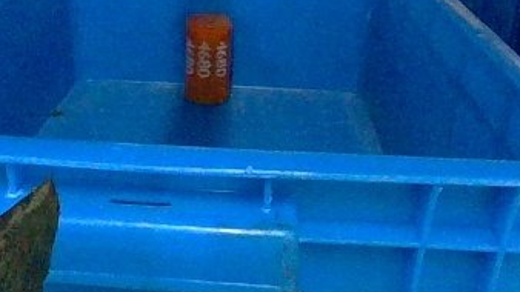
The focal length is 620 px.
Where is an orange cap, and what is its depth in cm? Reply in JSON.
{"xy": [208, 59], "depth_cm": 57.4}
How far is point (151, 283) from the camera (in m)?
0.213
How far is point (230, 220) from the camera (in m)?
0.202
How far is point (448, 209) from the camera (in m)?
0.208
